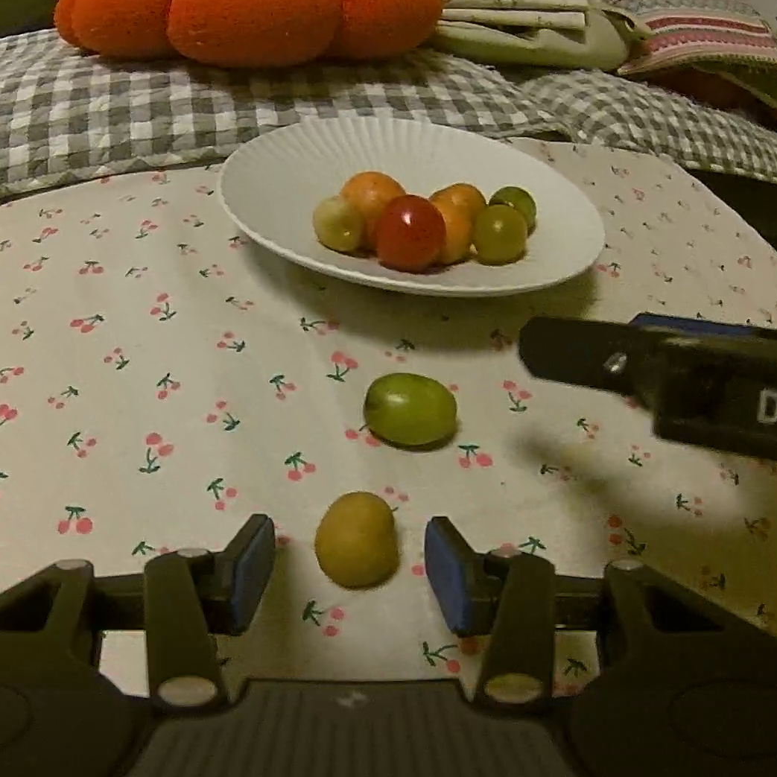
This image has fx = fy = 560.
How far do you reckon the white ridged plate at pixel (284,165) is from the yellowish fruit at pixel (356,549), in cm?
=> I'd say 24 cm.
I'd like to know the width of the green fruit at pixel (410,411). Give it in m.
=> About 0.04 m, judging by the image.
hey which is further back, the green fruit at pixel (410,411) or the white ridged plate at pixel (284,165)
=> I think the white ridged plate.
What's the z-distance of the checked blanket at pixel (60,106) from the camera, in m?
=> It's about 0.33 m away.
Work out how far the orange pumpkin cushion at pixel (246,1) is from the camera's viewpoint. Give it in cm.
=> The camera is 31 cm from the orange pumpkin cushion at pixel (246,1).
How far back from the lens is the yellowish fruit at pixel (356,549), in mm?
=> The camera is 159 mm from the yellowish fruit at pixel (356,549).
